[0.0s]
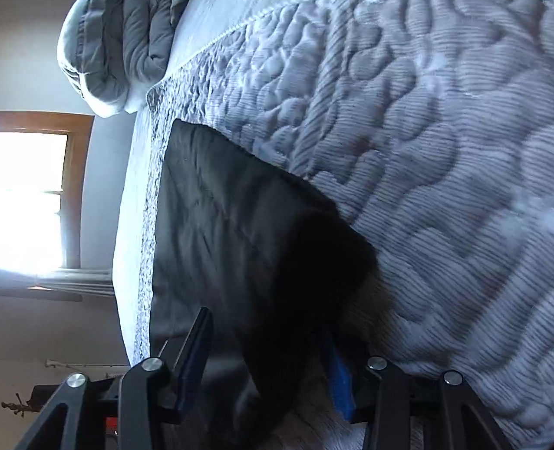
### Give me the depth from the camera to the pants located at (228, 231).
0.116 meters

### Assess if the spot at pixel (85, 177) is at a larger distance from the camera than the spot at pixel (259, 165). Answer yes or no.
yes

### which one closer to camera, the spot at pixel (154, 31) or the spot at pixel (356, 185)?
the spot at pixel (356, 185)

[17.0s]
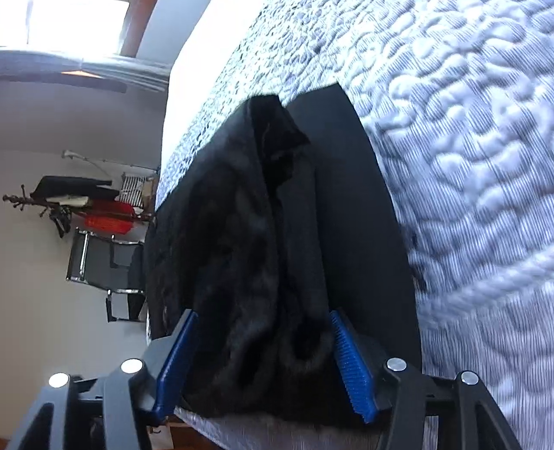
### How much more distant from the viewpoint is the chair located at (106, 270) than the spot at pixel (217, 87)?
1.120 meters

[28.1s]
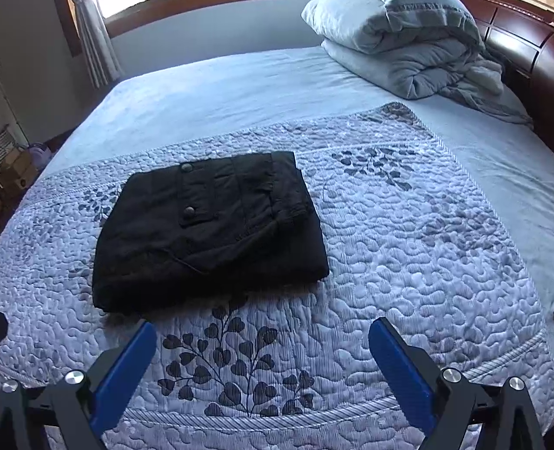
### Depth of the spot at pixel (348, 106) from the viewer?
0.702 meters

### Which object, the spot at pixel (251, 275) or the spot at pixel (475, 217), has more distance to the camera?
the spot at pixel (475, 217)

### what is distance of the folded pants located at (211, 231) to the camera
0.314 meters

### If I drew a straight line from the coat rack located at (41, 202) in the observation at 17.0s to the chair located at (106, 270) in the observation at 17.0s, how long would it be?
0.882 meters

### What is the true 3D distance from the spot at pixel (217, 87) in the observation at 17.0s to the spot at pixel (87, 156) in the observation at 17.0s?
2.486 meters

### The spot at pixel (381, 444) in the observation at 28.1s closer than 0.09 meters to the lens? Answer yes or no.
no

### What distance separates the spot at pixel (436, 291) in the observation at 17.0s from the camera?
0.125 meters

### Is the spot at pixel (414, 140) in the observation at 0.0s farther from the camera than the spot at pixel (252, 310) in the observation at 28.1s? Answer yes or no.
no

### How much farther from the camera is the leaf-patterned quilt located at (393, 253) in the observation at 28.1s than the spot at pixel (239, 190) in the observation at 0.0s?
0.242 meters

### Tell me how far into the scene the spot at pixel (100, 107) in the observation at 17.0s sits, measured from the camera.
1.879 meters

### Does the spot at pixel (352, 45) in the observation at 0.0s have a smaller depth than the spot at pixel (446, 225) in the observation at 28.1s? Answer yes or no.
yes

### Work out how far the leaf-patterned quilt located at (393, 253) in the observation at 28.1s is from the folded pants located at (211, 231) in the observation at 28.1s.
0.252 meters

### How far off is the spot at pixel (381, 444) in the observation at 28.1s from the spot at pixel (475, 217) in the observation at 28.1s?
0.392 meters

